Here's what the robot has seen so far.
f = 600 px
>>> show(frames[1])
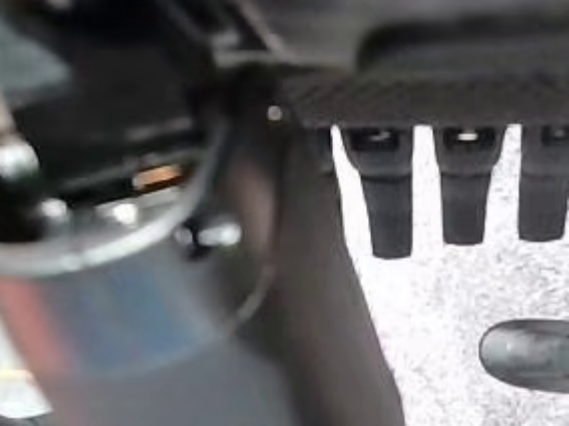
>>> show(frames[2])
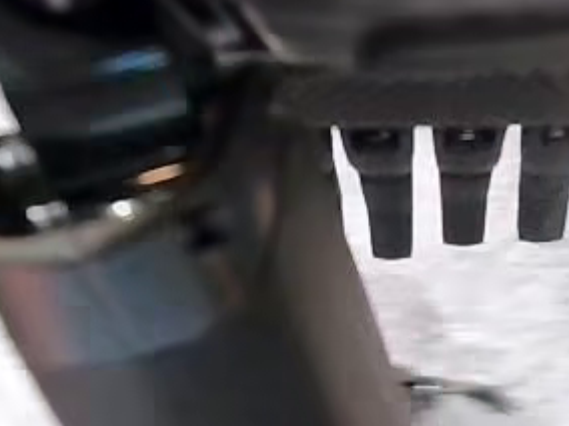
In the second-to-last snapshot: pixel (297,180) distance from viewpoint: 70 millimeters
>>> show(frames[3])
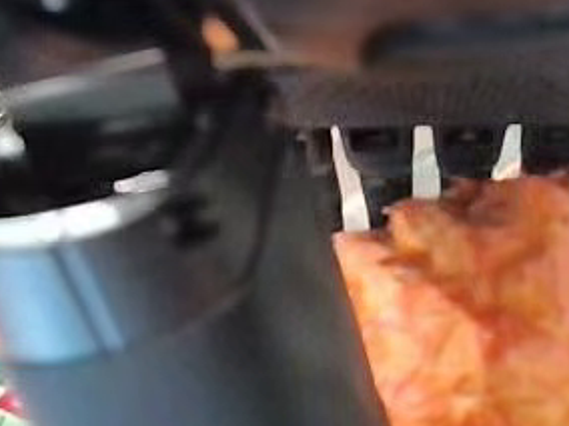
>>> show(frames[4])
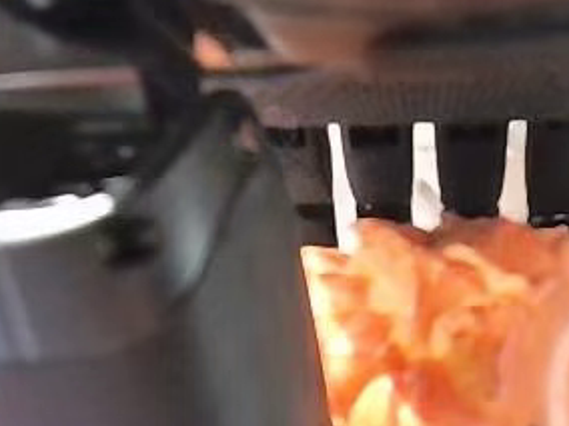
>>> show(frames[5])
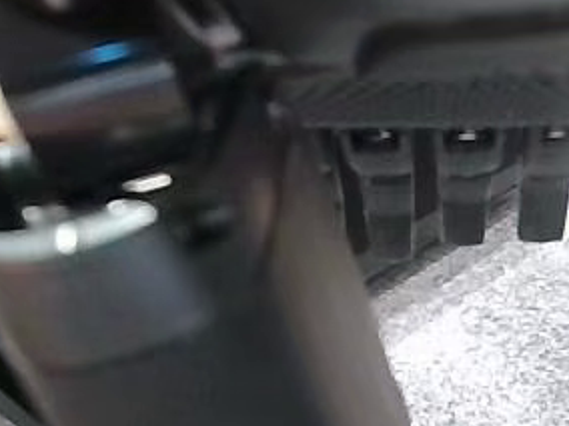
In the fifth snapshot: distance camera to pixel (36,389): 68 millimeters
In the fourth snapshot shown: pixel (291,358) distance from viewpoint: 66 millimeters
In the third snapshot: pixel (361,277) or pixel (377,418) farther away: pixel (361,277)
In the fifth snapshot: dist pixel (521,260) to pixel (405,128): 556 millimeters
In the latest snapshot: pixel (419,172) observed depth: 123 millimeters
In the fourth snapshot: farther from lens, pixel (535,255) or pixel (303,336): pixel (535,255)
